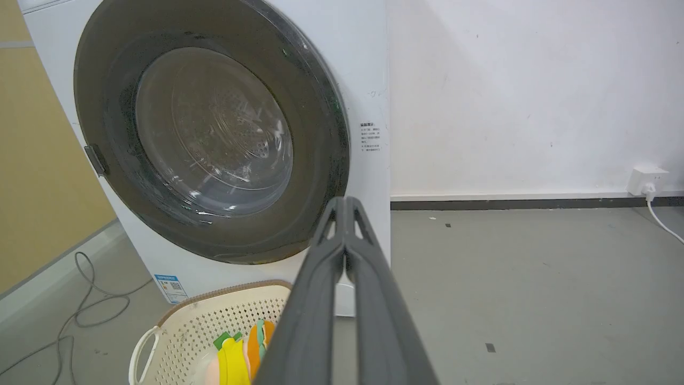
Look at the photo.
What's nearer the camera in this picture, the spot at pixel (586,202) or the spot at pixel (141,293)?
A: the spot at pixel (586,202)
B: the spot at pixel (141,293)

B

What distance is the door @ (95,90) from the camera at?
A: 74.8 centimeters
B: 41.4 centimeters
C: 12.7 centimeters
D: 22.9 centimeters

B

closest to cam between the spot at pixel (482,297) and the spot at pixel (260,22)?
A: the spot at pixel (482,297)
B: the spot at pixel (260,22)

B

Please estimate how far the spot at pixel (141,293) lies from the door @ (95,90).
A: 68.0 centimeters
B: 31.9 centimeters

A

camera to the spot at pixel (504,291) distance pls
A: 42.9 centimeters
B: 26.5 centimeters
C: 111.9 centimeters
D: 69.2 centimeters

D

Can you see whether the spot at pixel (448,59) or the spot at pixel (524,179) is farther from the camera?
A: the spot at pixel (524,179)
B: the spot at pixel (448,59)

A

